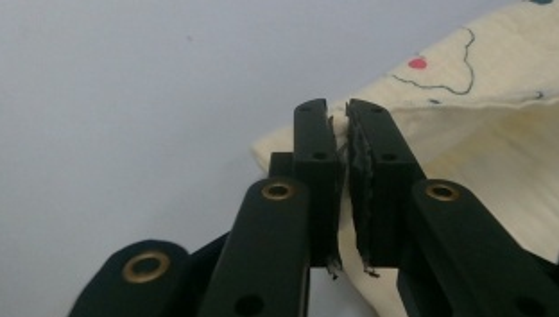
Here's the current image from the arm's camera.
1. how far away is point (549,176) from the camera in this shot
143 mm or so.
2. how far away is point (49,4) from the camera in this shot
250 mm or so.
3. how far away is point (473,135) from the camera in this shot
153 mm or so.
4. how far away is point (223,108) from the camera in this shot
193 mm or so.
5. how far away is point (94,178) from the camera in this shot
181 mm or so.
6. how far away is point (382,27) from the camera in this shot
211 mm or so.
7. depth of point (515,17)
It's about 189 mm away.
8. How far is point (382,27) from point (549,176)?
approx 115 mm
